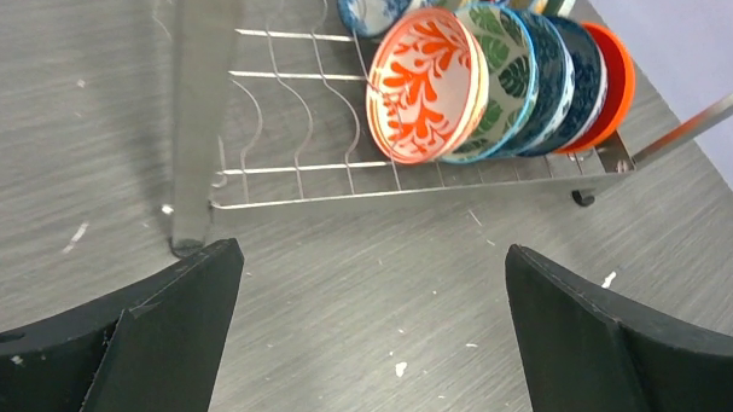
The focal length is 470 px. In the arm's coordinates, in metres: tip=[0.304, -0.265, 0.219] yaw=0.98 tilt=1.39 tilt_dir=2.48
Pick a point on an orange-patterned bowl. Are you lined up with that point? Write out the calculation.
Orange-patterned bowl: pixel (423, 76)
Where the gripper would land if it went straight down: (270, 358)
Gap right in the image: about 0.091 m
Gap up in the image: about 0.223 m
Image right, in the arm's axes = (cos(yaw), sin(yaw)) = (cos(0.98), sin(0.98)) = (0.557, 0.830)
Image up, in the arm's axes = (-sin(yaw), cos(yaw)) = (-0.830, 0.557)
Move = gap right * image right + gap up * image up = 0.091 * (0.557, 0.830) + 0.223 * (-0.830, 0.557) = (-0.134, 0.200) m
Target = tip + move = (0.304, -0.265) + (-0.134, 0.200) = (0.170, -0.065) m
Distance to move = sqrt((-0.134)^2 + 0.200^2) = 0.241 m
Lined up (within 0.02 m)? 0.241 >= 0.02, so no
